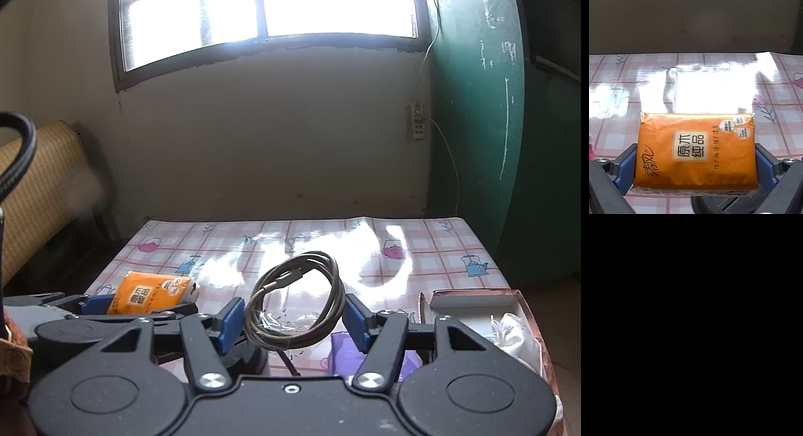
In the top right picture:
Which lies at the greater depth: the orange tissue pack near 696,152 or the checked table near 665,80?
the checked table
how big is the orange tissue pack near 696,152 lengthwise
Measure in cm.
6.5 cm
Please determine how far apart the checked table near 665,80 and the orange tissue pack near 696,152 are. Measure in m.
0.400 m
